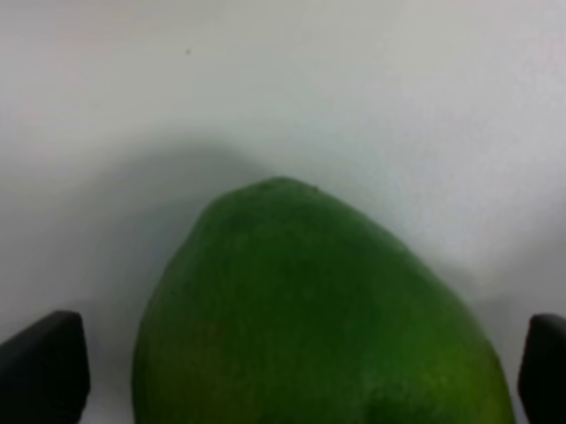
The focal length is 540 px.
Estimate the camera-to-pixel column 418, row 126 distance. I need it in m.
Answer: 0.134
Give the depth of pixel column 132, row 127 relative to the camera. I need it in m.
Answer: 0.129
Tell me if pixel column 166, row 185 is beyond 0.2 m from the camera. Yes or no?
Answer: No.
